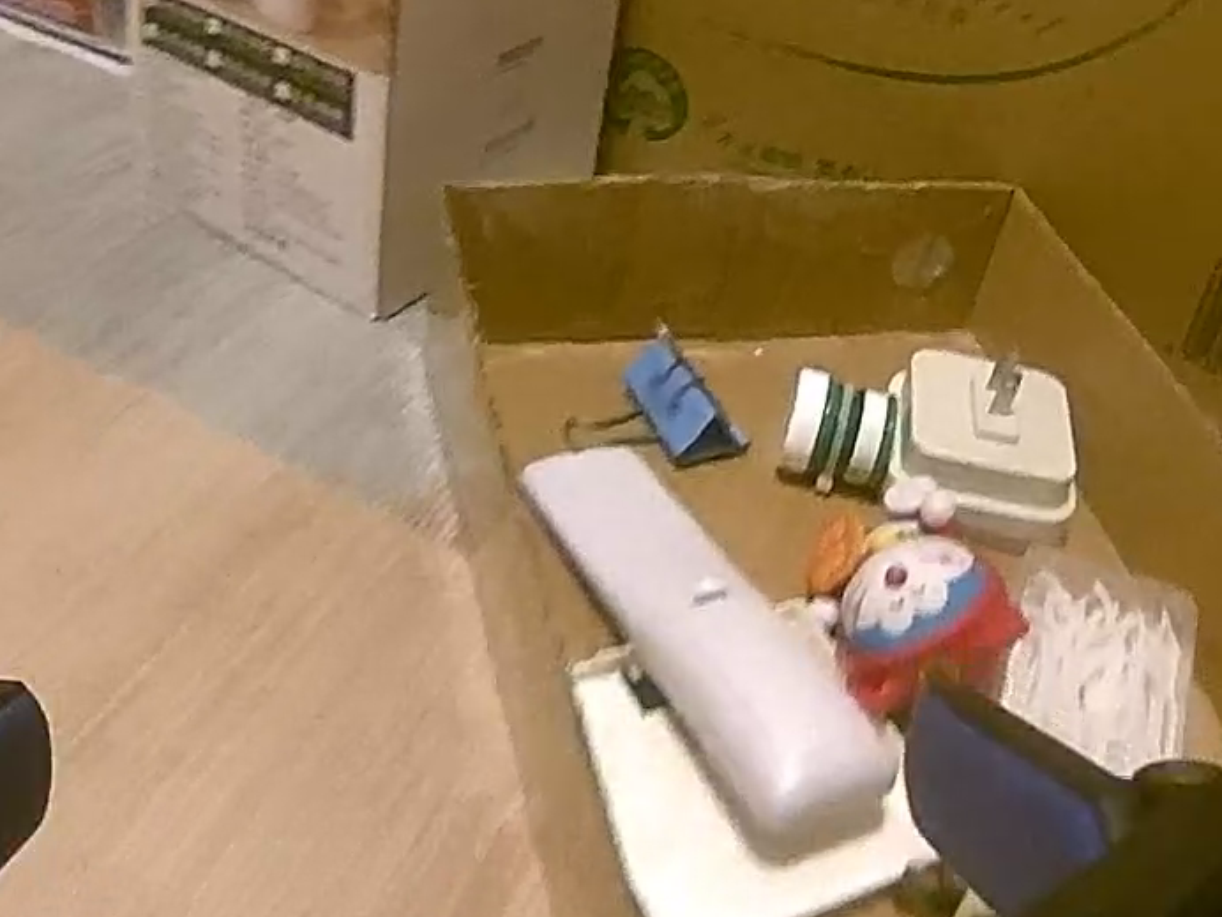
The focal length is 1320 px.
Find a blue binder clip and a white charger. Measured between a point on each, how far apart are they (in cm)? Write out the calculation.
Blue binder clip: at (680, 396), depth ≈ 40.8 cm
White charger: at (986, 431), depth ≈ 38.4 cm
Offset across the image ≈ 9.3 cm
Depth offset = 40.8 - 38.4 = 2.4 cm
Total distance = sqrt(offset across the image^2 + depth offset^2) = sqrt(9.3^2 + 2.4^2) = 9.6 cm
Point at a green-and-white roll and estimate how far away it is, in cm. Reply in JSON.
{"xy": [839, 426], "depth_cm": 38.9}
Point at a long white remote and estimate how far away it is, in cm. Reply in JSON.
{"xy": [703, 626], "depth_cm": 32.2}
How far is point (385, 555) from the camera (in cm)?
36.9
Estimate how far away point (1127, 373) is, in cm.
38.4
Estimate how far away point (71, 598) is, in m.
0.345
